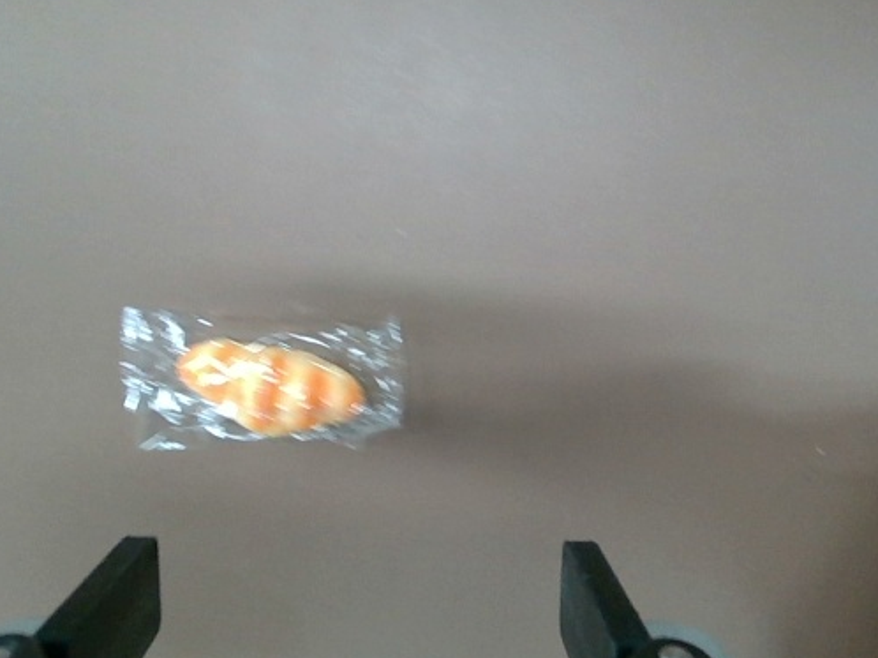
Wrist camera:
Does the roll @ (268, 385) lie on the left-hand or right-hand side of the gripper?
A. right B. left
B. left
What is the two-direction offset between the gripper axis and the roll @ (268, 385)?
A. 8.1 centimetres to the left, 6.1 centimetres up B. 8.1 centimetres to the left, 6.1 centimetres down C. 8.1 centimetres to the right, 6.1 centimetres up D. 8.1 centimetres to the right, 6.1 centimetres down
B. 8.1 centimetres to the left, 6.1 centimetres down
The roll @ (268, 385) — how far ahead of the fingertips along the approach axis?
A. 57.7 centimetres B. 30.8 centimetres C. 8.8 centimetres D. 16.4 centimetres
B. 30.8 centimetres
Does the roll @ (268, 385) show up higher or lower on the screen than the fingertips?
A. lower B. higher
B. higher
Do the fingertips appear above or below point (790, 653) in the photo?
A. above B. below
A. above
